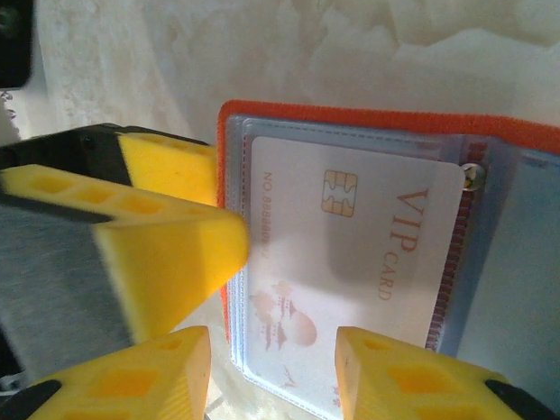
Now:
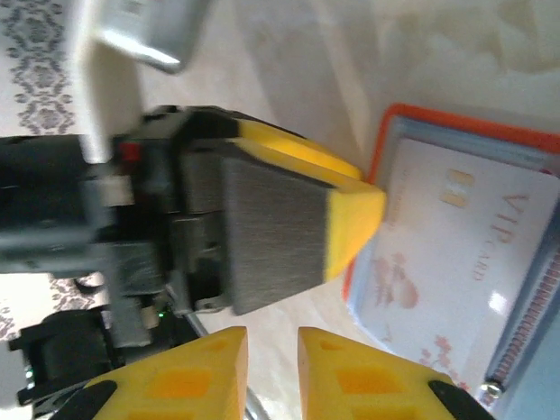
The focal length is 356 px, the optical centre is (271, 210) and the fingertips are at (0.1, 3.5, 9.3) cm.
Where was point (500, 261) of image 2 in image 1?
[408, 274]
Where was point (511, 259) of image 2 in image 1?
[421, 269]
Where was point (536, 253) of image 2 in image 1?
[446, 261]
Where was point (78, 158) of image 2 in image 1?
out of view
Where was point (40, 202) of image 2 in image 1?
out of view
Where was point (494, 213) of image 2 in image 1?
[391, 217]
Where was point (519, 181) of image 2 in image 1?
[414, 175]
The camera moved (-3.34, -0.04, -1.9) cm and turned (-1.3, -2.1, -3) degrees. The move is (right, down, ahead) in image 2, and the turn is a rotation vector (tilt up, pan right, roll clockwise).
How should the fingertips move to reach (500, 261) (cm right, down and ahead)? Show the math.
Same point in image 1: (408, 274)
Lens distortion: small
Without the rotation = (408, 274) rotated by (1.3, 2.1, 3) degrees = (419, 274)
Disparity in x = 419 - 500 = -81 px
Pixels from centre = 419 - 271 = 148 px
Depth = (focal length × move right - pixels from centre × move ahead) / disparity = (356 × (-3.34) - 148 × (-1.9)) / (-81) = (-1189.04 - (-281.2)) / (-81) = -907.84 / (-81) = 11.2 cm
Right of the camera = (x - centre x) × depth / focal length = (500 - 271) × 11.2 / 356 = 7.2 cm
Down from the camera = (y - centre y) × depth / focal length = (261 - 210) × 11.2 / 356 = 1.6 cm
Offset = (right, down, depth) - fingertips = (7.2, 1.6, 11.2) - (0.1, 3.5, 9.3) = (7.1, -1.9, 1.9) cm
Between the fingers? no
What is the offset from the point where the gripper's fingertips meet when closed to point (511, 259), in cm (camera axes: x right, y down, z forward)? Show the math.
Same point in image 1: (421, 269)
Lens distortion: small
Without the rotation = (421, 269) rotated by (1.3, 2.1, 3) degrees = (433, 270)
Disparity in x = 433 - 511 = -78 px
Pixels from centre = 433 - 271 = 162 px
Depth = (focal length × move right - pixels from centre × move ahead) / disparity = (356 × (-3.34) - 162 × (-1.9)) / (-78) = (-1189.04 - (-307.8)) / (-78) = -881.24 / (-78) = 11.3 cm
Right of the camera = (x - centre x) × depth / focal length = (511 - 271) × 11.3 / 356 = 7.6 cm
Down from the camera = (y - centre y) × depth / focal length = (259 - 210) × 11.3 / 356 = 1.6 cm
Offset = (right, down, depth) - fingertips = (7.6, 1.6, 11.3) - (0.1, 3.5, 9.3) = (7.5, -1.9, 2.0) cm
Between the fingers? no
